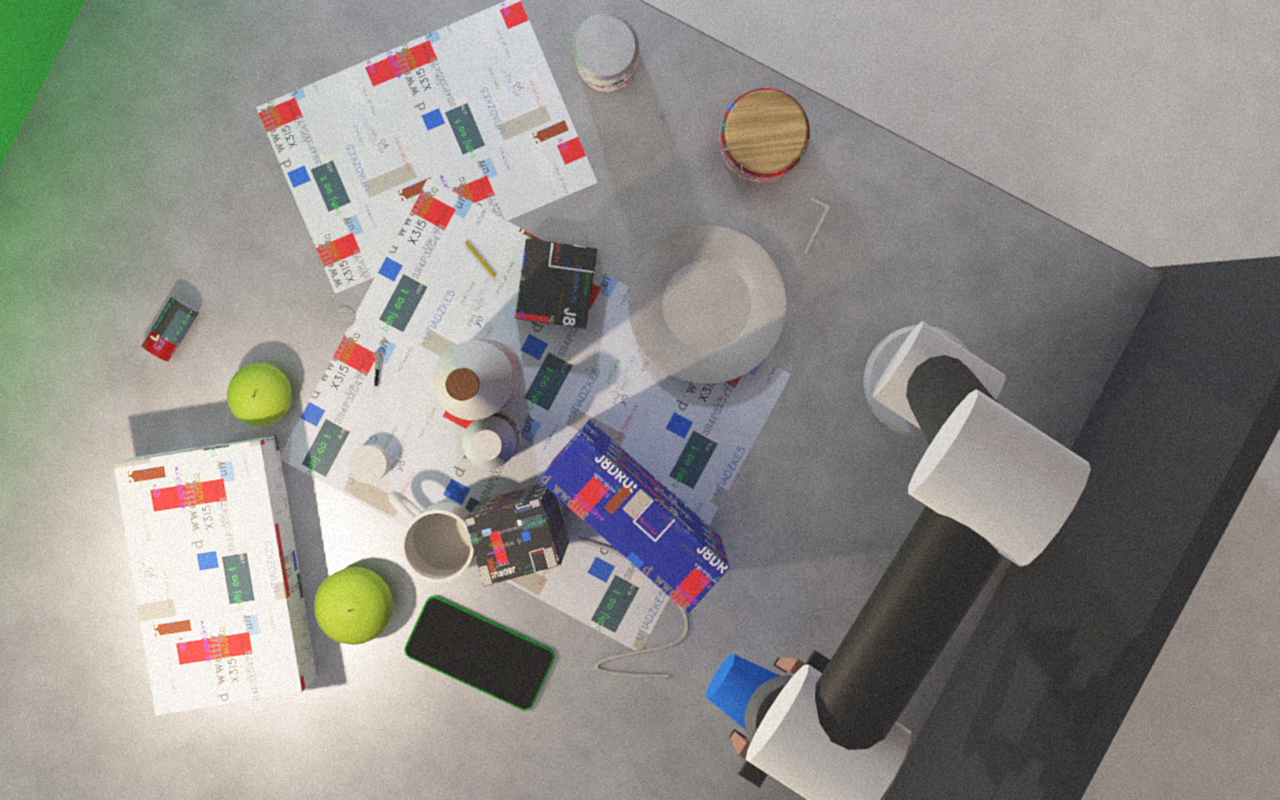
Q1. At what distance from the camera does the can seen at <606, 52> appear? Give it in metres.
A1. 2.2 metres

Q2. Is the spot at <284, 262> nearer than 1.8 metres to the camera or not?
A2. No

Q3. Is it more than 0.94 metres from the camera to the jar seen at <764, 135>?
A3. Yes

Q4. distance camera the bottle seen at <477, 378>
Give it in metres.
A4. 2.0 metres

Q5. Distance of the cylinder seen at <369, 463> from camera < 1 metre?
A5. No

